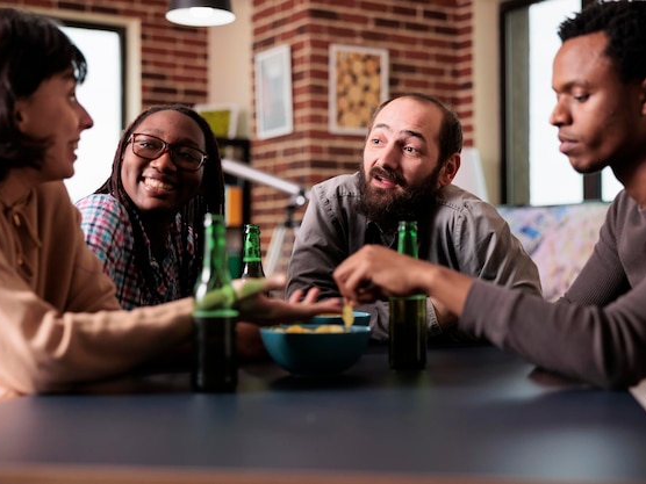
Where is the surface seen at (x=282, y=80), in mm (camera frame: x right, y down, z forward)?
(-239, -964, 5451)

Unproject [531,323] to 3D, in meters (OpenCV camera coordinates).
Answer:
(0.27, 0.10, 1.17)

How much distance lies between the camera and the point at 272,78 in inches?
219

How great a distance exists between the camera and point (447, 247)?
7.11 ft

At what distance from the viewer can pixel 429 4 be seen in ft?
18.5

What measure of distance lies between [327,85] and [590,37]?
393cm

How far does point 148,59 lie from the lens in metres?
6.35

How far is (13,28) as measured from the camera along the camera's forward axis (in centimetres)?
128

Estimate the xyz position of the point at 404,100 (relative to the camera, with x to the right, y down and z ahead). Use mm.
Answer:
(210, -364, 2341)

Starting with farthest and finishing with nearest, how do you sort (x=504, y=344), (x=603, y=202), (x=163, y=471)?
(x=603, y=202), (x=504, y=344), (x=163, y=471)

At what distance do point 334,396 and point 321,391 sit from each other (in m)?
0.04

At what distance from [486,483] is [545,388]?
498mm

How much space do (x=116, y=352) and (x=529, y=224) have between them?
3.22 metres

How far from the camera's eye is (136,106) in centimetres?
636

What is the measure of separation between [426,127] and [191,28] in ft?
15.0

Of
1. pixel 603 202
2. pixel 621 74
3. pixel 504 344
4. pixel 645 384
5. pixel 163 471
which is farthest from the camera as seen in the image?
pixel 603 202

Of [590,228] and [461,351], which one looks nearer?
[461,351]

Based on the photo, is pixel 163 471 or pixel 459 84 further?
pixel 459 84

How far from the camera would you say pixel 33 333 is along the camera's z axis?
110 cm

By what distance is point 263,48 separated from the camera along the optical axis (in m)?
5.66

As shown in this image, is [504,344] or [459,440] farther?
[504,344]

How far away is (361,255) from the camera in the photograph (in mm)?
1304

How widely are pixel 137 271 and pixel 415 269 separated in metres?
0.88
